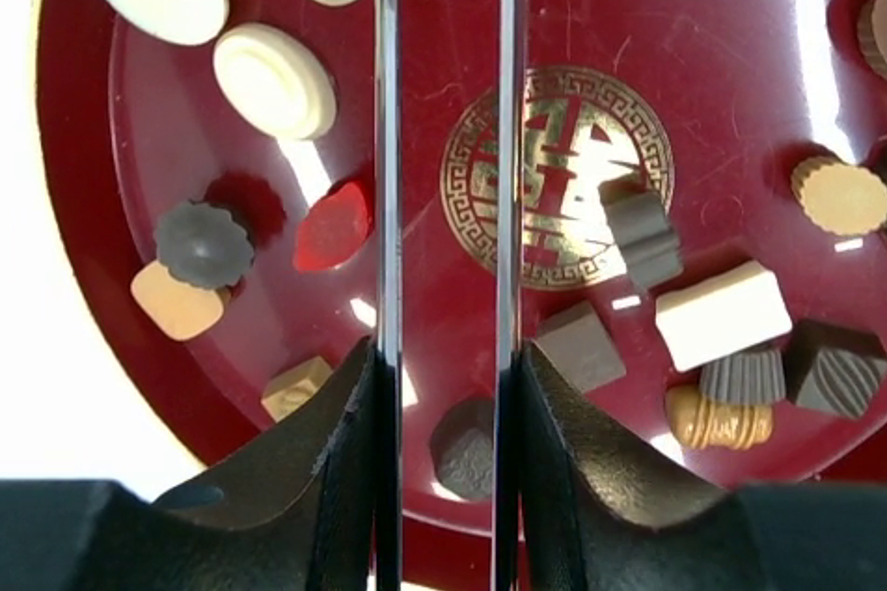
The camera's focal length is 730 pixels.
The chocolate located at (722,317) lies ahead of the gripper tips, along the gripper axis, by 4.7 centimetres.
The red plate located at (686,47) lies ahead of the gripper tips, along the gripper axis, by 9.8 centimetres.
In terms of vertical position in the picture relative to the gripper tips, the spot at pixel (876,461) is further down.
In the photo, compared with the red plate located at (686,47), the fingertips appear lower.
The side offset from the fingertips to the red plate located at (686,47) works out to 6.7 centimetres to the right.
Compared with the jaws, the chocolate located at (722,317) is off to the right.
